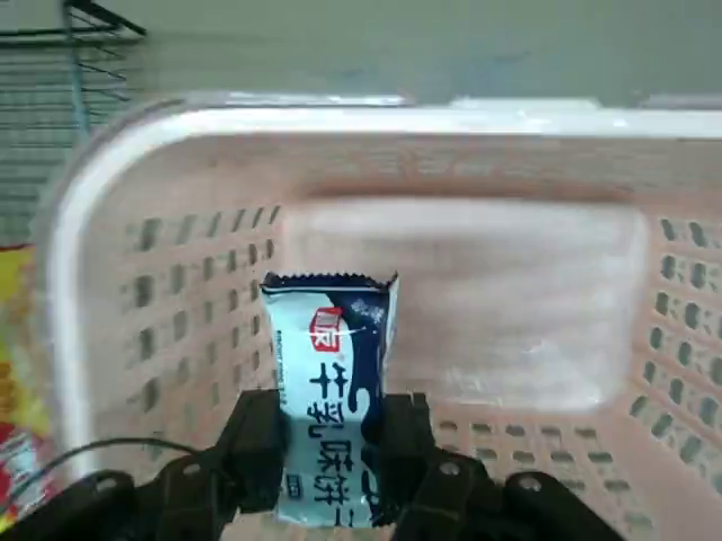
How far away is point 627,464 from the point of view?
25.0 cm

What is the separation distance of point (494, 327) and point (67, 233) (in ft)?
0.804

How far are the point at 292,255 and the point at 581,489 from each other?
0.221 m

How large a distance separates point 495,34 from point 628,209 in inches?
5.28

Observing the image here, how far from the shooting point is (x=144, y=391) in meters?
0.173

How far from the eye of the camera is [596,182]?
245 mm

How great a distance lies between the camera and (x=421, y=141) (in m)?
0.129

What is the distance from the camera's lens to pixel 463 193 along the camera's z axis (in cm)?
27.6

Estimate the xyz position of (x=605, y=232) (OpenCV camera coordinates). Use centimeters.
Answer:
(15.1, -2.7, 27.2)

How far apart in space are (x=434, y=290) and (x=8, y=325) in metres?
0.278

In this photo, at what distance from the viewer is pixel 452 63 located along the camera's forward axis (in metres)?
0.268

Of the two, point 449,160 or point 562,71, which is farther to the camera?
point 562,71

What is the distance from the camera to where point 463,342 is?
11.72 inches

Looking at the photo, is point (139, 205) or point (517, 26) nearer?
point (139, 205)

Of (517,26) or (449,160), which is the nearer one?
(449,160)

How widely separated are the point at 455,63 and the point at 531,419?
236 mm

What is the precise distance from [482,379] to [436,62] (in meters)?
0.210

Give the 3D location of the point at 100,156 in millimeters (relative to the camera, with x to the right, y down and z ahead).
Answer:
(-77, -35, 126)

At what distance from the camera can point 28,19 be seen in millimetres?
295

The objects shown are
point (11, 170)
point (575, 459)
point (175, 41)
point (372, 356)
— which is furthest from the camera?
point (11, 170)

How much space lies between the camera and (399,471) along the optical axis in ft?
0.352

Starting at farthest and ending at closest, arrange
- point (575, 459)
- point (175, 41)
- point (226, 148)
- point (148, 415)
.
point (175, 41) → point (575, 459) → point (148, 415) → point (226, 148)

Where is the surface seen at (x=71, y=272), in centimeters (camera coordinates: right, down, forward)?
(-9.1, -0.1, 13.4)
